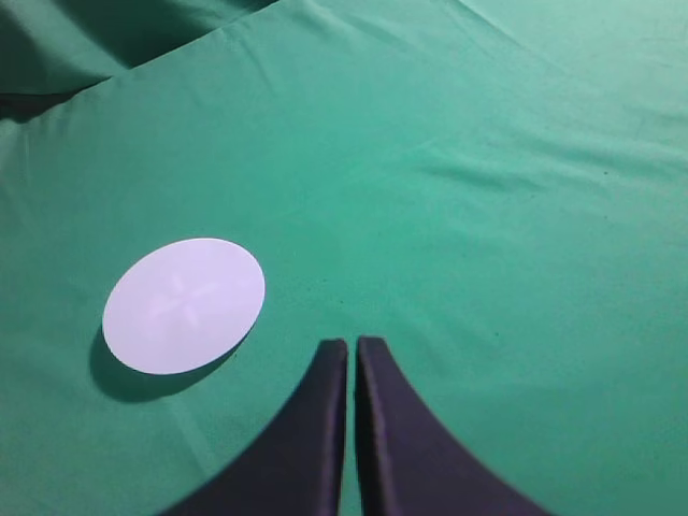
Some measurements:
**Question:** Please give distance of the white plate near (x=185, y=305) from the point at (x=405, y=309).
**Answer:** 16.2 centimeters

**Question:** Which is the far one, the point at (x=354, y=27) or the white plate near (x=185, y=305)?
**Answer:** the point at (x=354, y=27)

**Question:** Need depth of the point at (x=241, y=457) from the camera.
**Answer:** 7.3 centimeters

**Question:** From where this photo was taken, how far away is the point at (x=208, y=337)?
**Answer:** 36.7 centimeters

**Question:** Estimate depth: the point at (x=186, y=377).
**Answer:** 35.6 centimeters

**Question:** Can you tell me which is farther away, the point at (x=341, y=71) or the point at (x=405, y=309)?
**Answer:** the point at (x=341, y=71)

